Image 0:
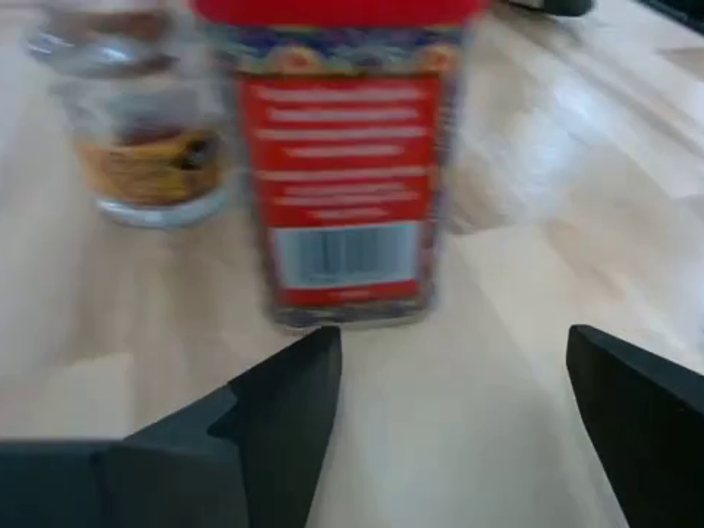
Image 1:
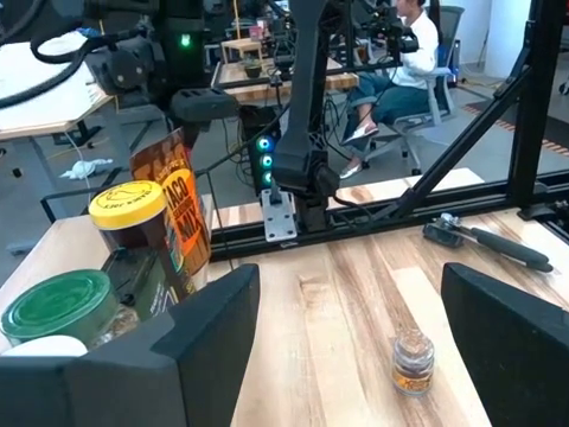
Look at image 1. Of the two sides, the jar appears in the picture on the right.
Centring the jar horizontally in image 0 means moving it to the right.
